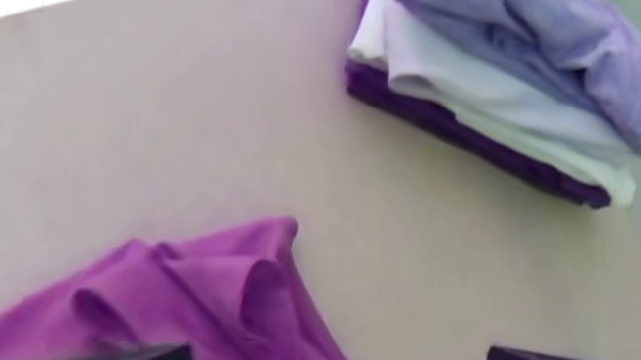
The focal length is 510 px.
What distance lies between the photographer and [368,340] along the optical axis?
1.147 ft

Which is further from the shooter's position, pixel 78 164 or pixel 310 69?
pixel 310 69

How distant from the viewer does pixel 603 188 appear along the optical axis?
44.2 centimetres

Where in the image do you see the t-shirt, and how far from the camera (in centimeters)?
(243, 302), 27.5 centimeters

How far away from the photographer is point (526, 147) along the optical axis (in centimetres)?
43.0

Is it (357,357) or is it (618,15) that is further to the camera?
(618,15)

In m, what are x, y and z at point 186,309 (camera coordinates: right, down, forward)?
(-0.075, 0.071, 0.269)

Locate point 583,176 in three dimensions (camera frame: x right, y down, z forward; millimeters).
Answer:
(249, -8, 435)

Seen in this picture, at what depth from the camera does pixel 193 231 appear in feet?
1.058

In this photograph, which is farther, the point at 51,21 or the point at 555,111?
the point at 555,111

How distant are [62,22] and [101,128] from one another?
0.317 ft

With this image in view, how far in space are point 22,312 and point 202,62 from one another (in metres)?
0.224

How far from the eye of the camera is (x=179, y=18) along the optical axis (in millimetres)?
381

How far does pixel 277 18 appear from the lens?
426 mm

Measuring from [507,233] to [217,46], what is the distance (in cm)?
31.1

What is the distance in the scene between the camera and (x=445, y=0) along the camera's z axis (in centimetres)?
33.5

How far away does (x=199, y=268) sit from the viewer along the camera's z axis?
27.1 centimetres

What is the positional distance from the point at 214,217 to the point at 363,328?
132 mm
